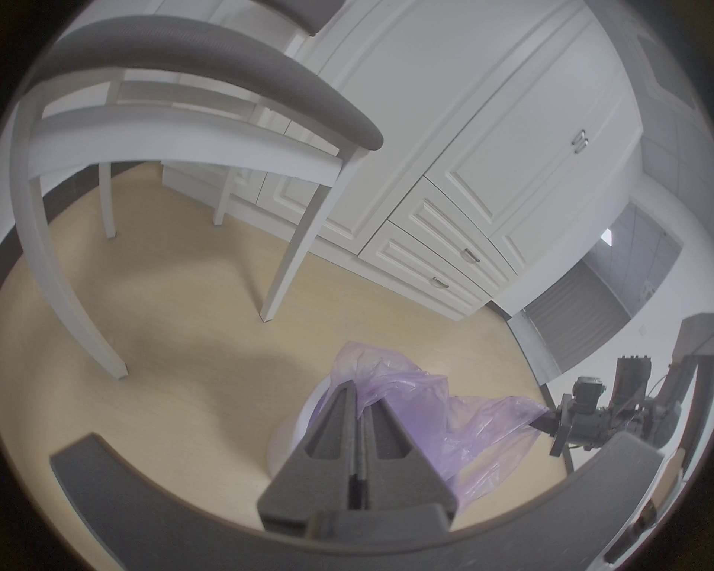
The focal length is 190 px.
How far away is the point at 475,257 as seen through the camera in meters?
0.730

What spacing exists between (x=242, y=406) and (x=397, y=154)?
0.709m

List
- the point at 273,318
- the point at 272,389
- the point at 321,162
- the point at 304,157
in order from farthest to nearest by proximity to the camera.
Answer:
the point at 273,318 > the point at 272,389 > the point at 321,162 > the point at 304,157

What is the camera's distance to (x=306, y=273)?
0.638 metres

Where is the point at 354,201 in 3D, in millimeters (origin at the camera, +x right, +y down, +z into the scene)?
(-4, -267, 578)

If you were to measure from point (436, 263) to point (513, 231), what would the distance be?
1.222ft

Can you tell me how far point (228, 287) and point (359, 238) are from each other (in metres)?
0.447

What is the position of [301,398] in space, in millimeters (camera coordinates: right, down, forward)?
(-116, 239, 366)

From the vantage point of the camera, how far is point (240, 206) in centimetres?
56.5

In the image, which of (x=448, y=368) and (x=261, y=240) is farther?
(x=448, y=368)

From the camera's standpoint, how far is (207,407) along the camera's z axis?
0.249 m

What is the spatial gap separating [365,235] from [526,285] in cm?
220.7

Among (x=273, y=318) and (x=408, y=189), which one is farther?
(x=408, y=189)

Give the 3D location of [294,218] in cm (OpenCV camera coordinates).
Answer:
(-20.5, -22.6, 60.7)

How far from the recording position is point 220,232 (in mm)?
518

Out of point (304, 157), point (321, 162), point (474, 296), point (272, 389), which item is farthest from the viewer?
point (474, 296)

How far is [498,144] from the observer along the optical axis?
43.2 centimetres

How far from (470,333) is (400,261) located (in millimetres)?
786

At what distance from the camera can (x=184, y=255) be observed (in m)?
0.397

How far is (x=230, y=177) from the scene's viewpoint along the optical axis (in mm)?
432

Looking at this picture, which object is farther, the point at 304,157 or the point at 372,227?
the point at 372,227

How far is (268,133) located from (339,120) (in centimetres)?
6.5

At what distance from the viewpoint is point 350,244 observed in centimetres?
68.7
